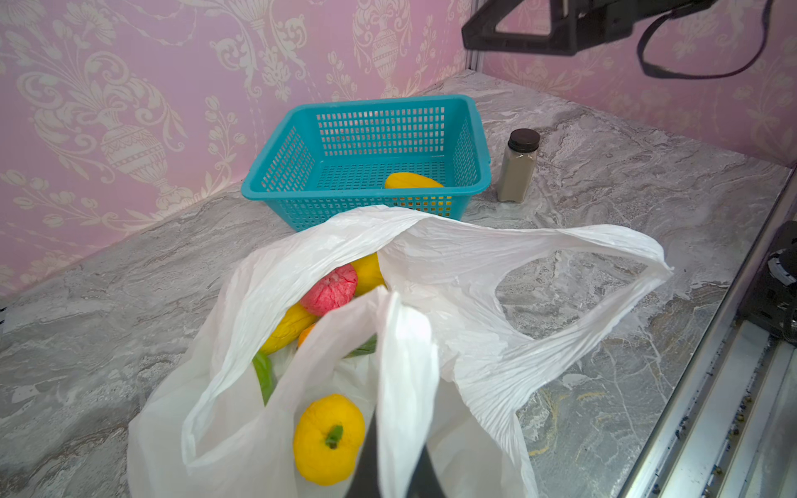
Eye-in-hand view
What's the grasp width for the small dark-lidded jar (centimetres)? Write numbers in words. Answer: Five centimetres.
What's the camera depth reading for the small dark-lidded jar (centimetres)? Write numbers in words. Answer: Forty-three centimetres.
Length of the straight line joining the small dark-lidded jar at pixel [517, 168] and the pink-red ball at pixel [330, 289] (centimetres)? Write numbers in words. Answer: Thirty-two centimetres.
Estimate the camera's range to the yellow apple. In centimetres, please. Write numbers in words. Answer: Twenty-four centimetres.
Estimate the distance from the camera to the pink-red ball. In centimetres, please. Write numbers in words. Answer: Thirty-three centimetres.
